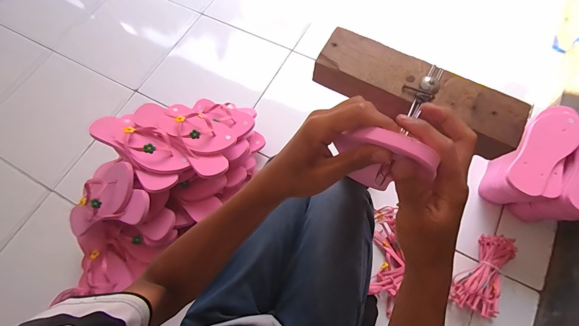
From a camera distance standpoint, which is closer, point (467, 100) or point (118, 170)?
point (467, 100)

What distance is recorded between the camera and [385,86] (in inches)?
11.67

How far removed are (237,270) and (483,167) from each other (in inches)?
29.48

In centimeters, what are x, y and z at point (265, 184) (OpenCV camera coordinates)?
(-2.5, 2.2, 29.5)

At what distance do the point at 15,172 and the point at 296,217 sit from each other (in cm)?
125.3

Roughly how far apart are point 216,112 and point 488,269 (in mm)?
781

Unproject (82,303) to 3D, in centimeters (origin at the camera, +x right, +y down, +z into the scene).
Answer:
(-21.9, 14.9, 30.5)

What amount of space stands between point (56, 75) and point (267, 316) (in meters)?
1.104

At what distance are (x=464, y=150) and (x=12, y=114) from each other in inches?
53.79

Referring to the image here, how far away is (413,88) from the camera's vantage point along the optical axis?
0.297 m

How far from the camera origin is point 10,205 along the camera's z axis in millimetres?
1198

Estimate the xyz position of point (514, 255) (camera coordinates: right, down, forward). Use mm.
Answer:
(556, 228, 712)

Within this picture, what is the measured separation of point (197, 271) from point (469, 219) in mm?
771

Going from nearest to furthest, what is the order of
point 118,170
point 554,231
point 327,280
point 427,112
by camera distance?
point 427,112 → point 327,280 → point 118,170 → point 554,231

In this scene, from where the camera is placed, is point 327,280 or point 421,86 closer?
point 421,86

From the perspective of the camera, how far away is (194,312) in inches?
19.12

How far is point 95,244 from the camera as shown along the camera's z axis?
68.0cm

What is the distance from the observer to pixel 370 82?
30.1 cm

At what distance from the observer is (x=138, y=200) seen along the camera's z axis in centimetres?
61.1

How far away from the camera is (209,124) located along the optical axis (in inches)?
26.37

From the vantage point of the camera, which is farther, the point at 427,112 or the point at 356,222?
the point at 356,222

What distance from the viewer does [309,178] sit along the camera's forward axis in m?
0.264

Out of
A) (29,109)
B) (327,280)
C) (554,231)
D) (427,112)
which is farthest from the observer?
(29,109)
